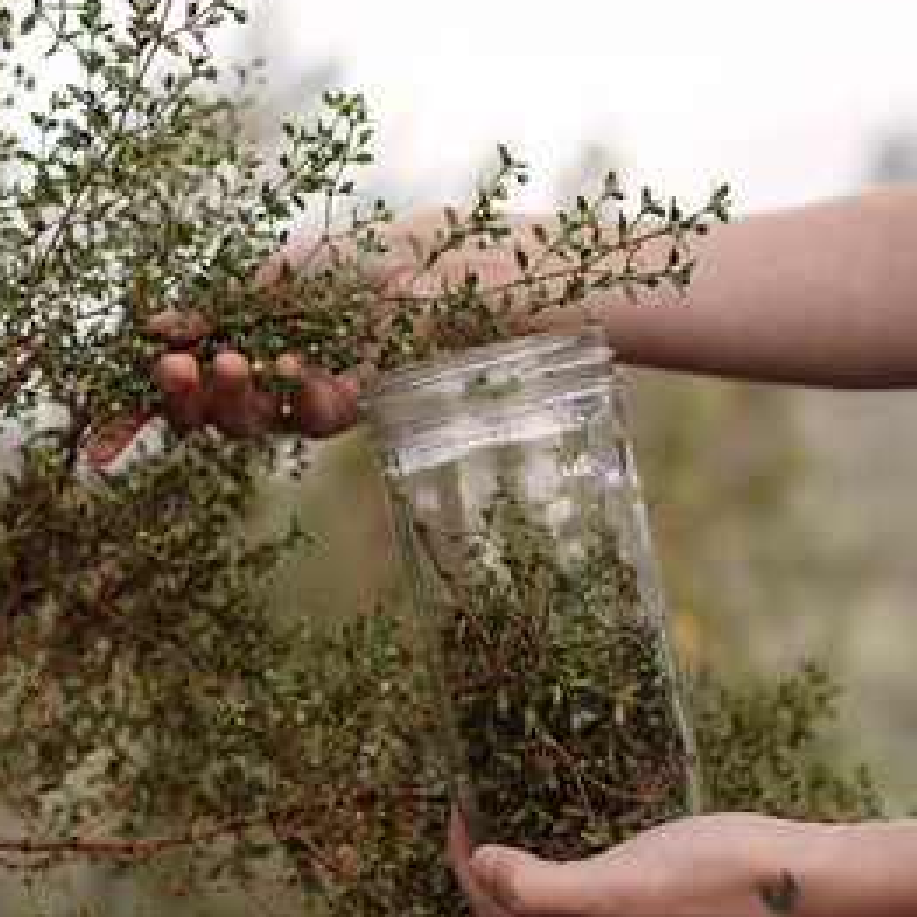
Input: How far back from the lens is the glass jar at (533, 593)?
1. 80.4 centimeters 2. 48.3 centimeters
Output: 1.
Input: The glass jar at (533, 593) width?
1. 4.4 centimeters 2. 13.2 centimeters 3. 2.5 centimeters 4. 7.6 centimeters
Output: 4.
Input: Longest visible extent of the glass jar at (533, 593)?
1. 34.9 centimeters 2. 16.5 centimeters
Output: 2.
